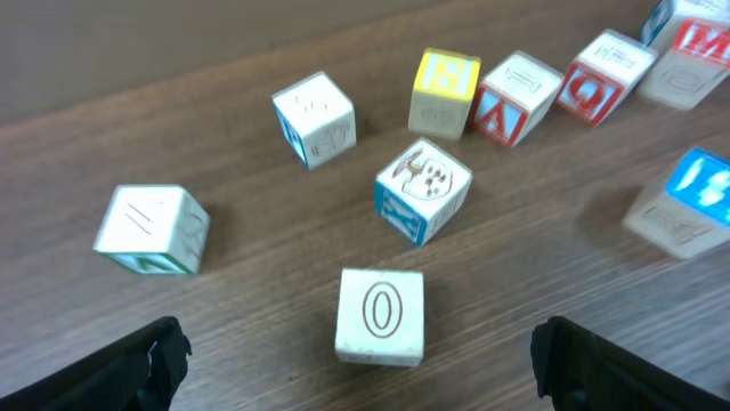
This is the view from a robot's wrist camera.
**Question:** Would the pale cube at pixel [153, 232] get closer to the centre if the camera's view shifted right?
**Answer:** no

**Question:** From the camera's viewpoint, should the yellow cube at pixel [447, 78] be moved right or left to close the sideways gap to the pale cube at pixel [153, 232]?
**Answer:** left

